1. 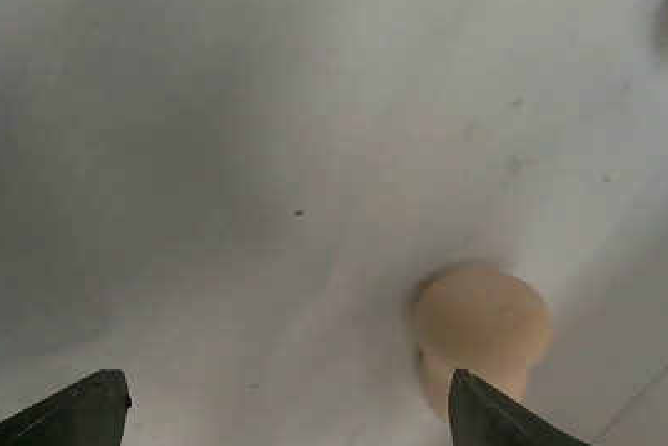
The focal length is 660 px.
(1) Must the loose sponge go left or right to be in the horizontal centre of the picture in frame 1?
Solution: left
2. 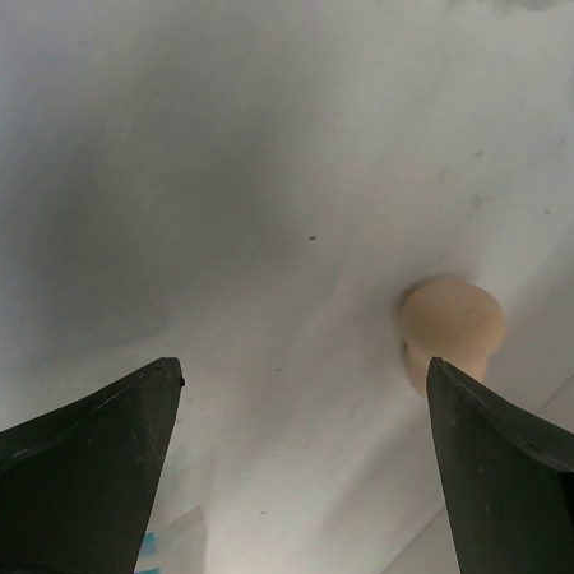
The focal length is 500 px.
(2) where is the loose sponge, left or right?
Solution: right
